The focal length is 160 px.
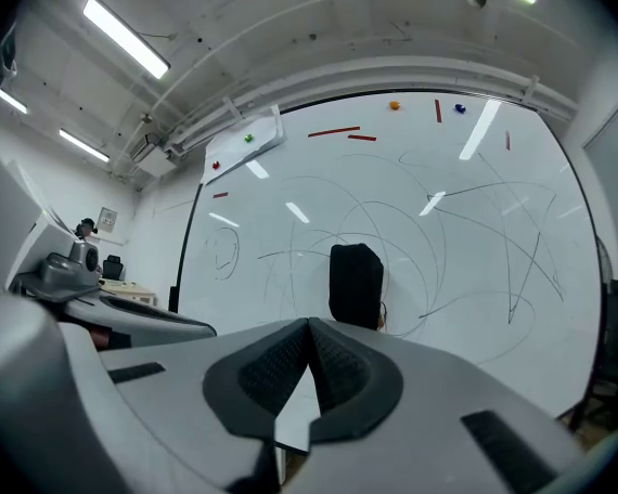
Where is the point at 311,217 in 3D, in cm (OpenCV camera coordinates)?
(0.5, -5.8, 31.2)

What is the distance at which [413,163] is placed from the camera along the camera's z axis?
26.6 cm

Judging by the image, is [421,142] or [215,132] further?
[215,132]

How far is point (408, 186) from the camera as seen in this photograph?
0.856 ft

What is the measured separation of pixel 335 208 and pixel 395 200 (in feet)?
0.360

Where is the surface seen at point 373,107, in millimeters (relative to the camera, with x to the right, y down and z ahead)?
(170, -360, 326)

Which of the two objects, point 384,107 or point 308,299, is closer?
point 308,299

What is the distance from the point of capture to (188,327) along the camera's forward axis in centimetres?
9.7

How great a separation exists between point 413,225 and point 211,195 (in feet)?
1.726

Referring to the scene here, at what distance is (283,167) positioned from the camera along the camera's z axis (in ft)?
1.209

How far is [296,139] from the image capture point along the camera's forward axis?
14.94 inches

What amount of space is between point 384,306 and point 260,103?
2052 millimetres

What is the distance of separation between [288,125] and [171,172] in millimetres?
3904

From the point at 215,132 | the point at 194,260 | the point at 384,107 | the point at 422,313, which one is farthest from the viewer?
the point at 215,132

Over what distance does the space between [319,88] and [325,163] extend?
1.511 meters

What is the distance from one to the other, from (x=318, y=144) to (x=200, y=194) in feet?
1.349

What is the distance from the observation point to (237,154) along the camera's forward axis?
445mm

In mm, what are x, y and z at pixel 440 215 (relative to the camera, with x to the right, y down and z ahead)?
(226, -52, 232)

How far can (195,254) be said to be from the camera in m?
0.408

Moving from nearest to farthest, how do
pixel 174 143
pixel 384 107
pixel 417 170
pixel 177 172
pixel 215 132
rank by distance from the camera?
pixel 417 170 → pixel 384 107 → pixel 215 132 → pixel 174 143 → pixel 177 172

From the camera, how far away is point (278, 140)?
1.281 ft

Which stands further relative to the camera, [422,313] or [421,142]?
[421,142]

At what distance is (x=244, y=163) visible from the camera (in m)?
0.423
